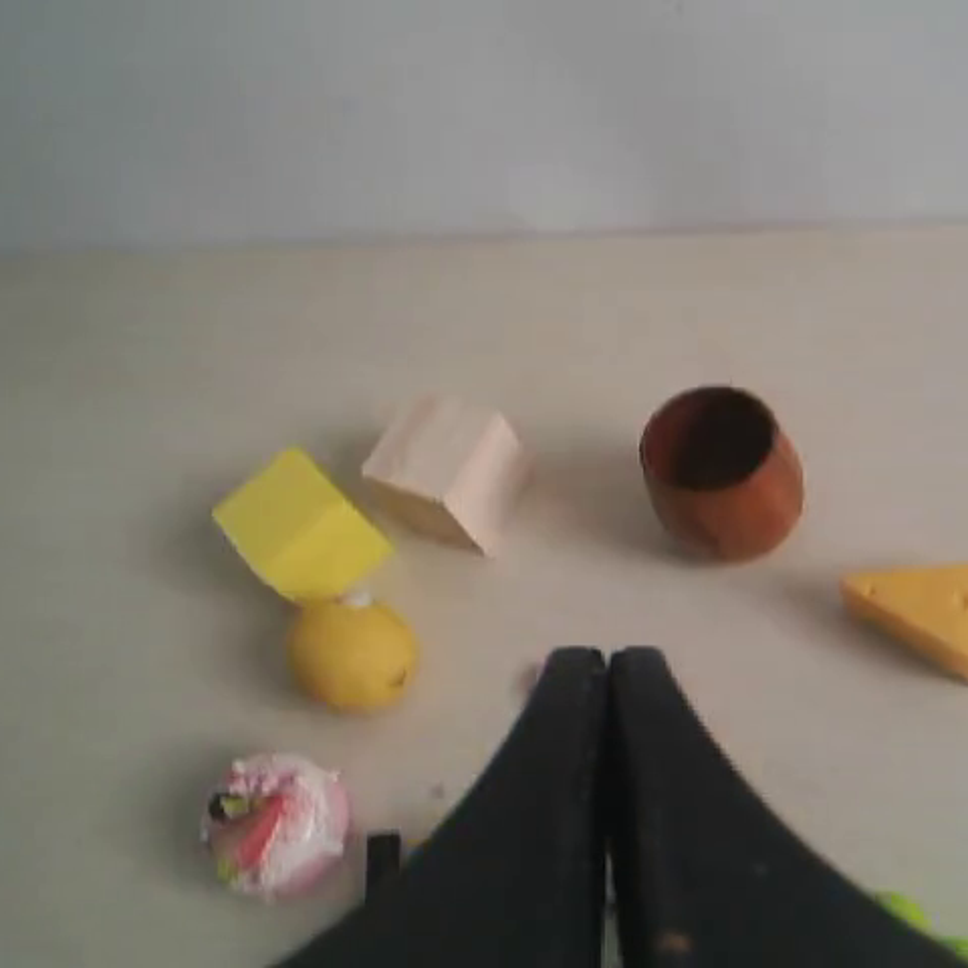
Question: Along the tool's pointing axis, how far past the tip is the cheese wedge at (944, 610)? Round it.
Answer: Looks like 28 cm.

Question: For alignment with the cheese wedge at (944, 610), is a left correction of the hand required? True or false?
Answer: false

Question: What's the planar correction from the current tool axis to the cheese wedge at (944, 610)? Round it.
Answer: Move 15 cm to the right and 14 cm down.

